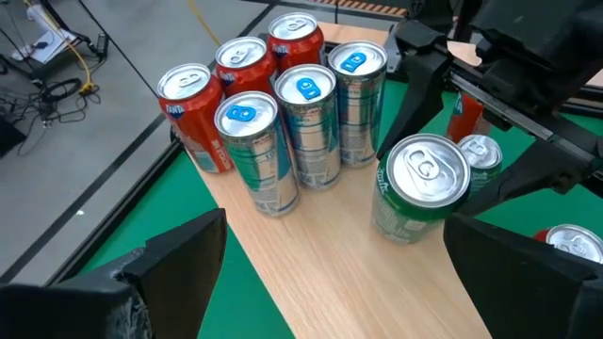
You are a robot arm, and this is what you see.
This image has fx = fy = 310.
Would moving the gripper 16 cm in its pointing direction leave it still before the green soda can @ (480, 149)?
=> Yep.
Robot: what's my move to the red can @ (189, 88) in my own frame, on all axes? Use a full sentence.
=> The displacement from the fingertips to the red can @ (189, 88) in the end-effector frame is 12.1 cm to the left, 3.1 cm up and 20.7 cm forward.
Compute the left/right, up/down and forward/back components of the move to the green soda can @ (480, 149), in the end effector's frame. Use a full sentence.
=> Using the gripper's own axes, the move from the fingertips to the green soda can @ (480, 149) is 21.2 cm to the right, 4.8 cm down and 27.4 cm forward.
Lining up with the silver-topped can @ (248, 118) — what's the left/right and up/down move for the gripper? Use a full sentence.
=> Along its own axes, the gripper should go toward the silver-topped can @ (248, 118) by 5.5 cm to the left and 1.3 cm up.
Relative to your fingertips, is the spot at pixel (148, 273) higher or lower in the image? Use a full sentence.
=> In the image, the spot at pixel (148, 273) appears lower than the fingertips.
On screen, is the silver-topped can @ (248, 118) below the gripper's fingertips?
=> Nope.
